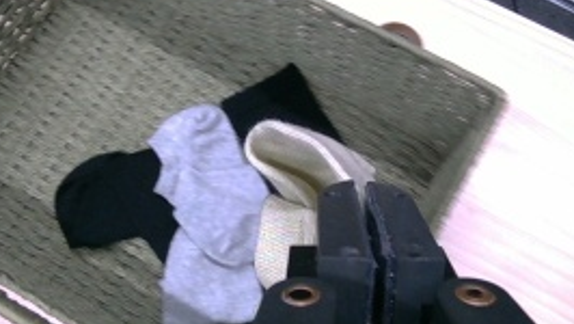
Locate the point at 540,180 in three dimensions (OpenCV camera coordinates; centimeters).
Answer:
(21.6, 1.5, 38.5)

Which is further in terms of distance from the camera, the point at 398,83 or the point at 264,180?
the point at 264,180

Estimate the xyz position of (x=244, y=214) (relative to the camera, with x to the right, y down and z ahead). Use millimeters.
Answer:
(-32, 42, 368)

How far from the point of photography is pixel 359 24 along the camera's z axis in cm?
30.0

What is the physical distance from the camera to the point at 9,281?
318 mm

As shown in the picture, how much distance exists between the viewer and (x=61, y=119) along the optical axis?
421 millimetres

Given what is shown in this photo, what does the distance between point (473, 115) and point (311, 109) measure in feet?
0.464

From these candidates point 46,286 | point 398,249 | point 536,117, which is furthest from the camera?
point 536,117

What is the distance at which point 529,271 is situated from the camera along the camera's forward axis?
365 millimetres

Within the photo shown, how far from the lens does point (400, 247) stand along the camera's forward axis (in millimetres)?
79

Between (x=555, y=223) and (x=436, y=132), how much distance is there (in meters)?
0.130

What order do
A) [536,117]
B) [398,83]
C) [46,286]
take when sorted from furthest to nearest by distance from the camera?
[536,117], [46,286], [398,83]

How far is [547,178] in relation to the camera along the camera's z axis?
38.5 centimetres

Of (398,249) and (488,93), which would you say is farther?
(488,93)

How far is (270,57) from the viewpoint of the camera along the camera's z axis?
41.6 centimetres

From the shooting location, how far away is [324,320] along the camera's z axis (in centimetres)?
6.4

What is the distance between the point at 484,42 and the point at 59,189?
38.8 cm

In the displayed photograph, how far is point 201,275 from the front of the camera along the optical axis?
0.353m

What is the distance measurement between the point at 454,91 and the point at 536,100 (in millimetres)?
149

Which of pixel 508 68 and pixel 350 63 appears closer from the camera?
pixel 350 63

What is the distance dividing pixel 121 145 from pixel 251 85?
0.399ft

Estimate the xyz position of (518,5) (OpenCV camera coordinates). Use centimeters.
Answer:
(57.3, -38.6, 114.0)

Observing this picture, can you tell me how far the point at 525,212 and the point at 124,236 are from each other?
330mm
